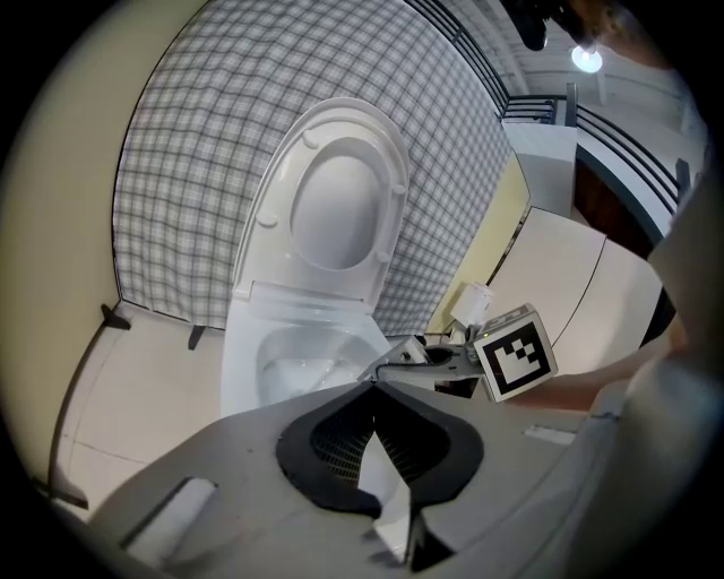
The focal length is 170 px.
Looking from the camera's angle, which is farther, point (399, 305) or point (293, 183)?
point (399, 305)

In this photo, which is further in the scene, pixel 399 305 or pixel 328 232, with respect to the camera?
pixel 399 305

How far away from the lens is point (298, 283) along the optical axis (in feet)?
1.29

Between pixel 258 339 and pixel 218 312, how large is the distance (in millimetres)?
544

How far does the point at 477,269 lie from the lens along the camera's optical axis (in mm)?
1361

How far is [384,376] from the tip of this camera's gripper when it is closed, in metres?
0.11

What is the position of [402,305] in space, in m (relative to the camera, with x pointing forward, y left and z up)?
(1.090, -0.246, -0.102)

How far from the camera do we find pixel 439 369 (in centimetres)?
17.0

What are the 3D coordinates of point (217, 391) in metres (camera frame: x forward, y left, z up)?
(0.506, 0.595, -0.415)

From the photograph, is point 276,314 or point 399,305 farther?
point 399,305

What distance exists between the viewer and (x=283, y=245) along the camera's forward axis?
0.34m

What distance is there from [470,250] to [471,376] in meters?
1.29

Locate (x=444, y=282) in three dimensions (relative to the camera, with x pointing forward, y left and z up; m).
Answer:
(1.183, -0.583, 0.059)

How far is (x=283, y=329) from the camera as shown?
337 mm

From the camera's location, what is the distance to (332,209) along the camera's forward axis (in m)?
0.41

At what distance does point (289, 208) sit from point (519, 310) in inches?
15.80

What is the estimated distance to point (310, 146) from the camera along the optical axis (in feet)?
0.92

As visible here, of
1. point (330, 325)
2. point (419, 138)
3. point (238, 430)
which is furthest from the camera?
point (419, 138)

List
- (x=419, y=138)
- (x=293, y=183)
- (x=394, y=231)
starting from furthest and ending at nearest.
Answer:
1. (x=419, y=138)
2. (x=394, y=231)
3. (x=293, y=183)

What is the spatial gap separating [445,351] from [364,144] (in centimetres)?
46.4

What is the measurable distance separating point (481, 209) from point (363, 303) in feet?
3.69

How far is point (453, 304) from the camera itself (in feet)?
4.70

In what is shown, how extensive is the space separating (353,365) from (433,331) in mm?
1279

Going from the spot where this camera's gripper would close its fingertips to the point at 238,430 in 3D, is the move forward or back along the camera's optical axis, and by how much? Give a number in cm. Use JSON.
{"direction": "back", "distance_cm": 6.3}

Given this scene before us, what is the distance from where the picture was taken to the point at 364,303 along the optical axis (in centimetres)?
51.5

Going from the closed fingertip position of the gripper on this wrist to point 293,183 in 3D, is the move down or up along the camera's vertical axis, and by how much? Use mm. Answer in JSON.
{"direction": "up", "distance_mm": 269}

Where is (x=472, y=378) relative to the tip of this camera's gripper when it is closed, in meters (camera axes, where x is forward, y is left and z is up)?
(0.028, -0.096, -0.032)
